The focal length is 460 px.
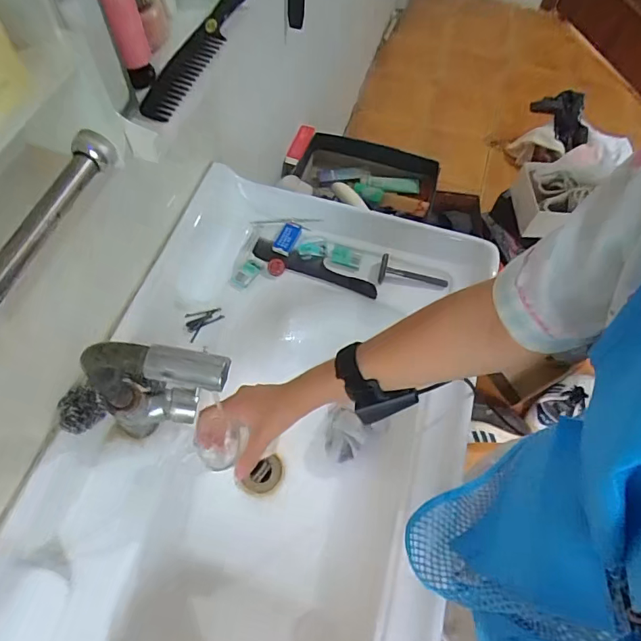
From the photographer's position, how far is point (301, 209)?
0.71 metres

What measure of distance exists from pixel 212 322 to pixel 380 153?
2.275 ft

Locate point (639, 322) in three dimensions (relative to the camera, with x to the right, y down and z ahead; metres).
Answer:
(0.177, 0.001, 0.253)

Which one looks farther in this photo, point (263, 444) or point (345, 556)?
point (345, 556)

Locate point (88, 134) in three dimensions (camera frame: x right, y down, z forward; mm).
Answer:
(-166, -133, 326)

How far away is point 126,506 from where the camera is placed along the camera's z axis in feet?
1.86

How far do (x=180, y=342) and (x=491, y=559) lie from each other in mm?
462

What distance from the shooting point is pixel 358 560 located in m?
0.60

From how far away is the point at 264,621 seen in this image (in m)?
0.57

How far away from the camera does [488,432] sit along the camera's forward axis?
1.23 meters

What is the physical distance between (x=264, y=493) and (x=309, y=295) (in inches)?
11.79

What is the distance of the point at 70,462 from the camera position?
532 mm

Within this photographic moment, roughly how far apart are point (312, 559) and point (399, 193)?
0.84 meters

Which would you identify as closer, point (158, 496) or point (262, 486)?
point (158, 496)

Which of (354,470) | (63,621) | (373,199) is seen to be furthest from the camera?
(373,199)

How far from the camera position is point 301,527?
641 millimetres

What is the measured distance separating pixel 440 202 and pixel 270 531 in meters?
1.05

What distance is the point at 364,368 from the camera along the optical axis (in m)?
0.44

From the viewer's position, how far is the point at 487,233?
1.42 metres

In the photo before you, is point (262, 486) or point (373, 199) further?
point (373, 199)

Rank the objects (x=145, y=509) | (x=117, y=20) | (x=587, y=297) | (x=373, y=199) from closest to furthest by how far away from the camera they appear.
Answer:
(x=587, y=297), (x=117, y=20), (x=145, y=509), (x=373, y=199)

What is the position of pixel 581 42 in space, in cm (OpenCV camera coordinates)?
(94.0, -100.4, 164.5)

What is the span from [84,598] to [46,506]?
11.0 centimetres
